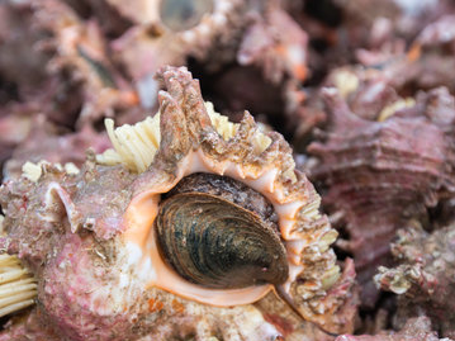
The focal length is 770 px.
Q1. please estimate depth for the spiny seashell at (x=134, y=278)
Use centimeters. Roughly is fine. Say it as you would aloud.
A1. Twenty-two centimetres

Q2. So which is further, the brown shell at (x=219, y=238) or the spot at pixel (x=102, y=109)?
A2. The spot at pixel (x=102, y=109)

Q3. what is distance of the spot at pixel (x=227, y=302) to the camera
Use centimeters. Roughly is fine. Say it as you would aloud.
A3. Twenty-three centimetres

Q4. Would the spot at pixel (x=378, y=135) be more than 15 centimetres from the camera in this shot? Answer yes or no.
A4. Yes

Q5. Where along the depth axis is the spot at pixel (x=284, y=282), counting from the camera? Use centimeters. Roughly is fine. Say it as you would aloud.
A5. Twenty-three centimetres

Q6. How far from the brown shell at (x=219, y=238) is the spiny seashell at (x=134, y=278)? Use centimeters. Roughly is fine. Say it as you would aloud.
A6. Three centimetres

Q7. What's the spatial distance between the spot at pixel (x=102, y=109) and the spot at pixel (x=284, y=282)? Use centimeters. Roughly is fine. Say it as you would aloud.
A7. Eleven centimetres

